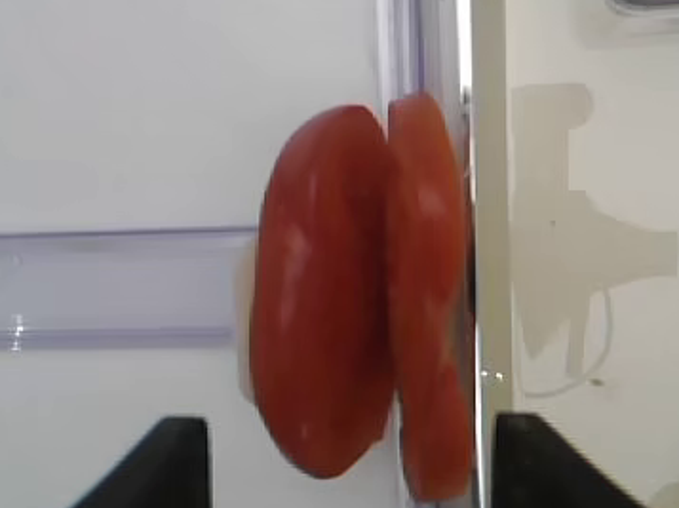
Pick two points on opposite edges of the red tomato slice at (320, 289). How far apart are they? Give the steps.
Physical span ≈ 7.9 cm
Edge pixels: (319, 115), (322, 476)
Span in pixels = √((322 - 319)² + (476 - 115)²) = 361 px
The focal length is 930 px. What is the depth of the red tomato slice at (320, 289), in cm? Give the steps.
Distance = focal length · physical span / span in pixels = 930 · 7.9 / 361 = 20.4 cm
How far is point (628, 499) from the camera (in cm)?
9.4
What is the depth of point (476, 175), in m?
0.242
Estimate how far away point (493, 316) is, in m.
0.249
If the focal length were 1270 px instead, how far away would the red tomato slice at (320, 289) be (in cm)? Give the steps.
Distance = focal length · physical span / span in pixels = 1270 · 7.9 / 361 = 27.8 cm
